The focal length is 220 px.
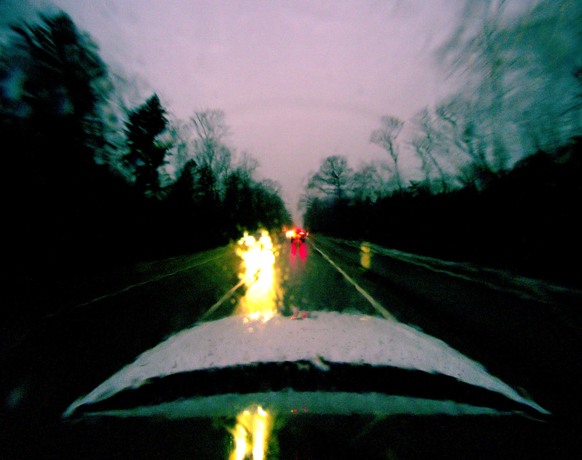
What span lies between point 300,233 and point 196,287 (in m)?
20.3

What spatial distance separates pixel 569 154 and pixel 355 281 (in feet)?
27.3

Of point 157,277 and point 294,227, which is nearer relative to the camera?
point 157,277

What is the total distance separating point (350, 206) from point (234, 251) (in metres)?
32.1

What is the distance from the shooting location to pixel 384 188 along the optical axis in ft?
82.5

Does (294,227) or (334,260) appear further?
(294,227)

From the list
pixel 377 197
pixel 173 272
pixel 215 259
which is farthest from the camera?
pixel 377 197

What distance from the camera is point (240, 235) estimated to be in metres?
48.0

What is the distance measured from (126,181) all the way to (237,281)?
43.2 ft

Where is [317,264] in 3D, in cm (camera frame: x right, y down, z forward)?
(96, 154, 945)

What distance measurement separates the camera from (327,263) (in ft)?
32.5

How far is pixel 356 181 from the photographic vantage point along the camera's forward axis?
2655cm

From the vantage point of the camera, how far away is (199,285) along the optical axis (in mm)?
6214

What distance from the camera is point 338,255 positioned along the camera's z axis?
12.8m

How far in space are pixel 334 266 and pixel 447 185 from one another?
44.5m

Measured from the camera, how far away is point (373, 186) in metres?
23.4

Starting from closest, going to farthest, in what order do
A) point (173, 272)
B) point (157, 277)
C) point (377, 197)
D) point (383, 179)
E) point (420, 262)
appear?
1. point (157, 277)
2. point (173, 272)
3. point (420, 262)
4. point (383, 179)
5. point (377, 197)

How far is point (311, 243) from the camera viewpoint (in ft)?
83.1

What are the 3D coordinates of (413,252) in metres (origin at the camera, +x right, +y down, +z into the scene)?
(8.62, 1.68, 15.86)

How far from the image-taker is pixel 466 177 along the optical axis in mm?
17798

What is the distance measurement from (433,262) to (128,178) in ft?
62.4

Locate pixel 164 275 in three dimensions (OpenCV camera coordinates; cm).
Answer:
(-500, 175, 832)
